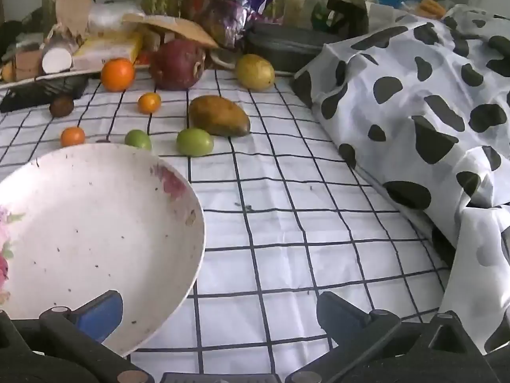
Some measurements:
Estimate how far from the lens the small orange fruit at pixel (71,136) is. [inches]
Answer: 11.2 in
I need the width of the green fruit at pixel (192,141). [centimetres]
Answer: 3.8 cm
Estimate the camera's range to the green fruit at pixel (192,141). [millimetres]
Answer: 289 mm
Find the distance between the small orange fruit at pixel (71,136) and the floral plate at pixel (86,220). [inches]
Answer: 4.6 in
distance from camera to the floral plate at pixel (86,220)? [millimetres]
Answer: 232 mm
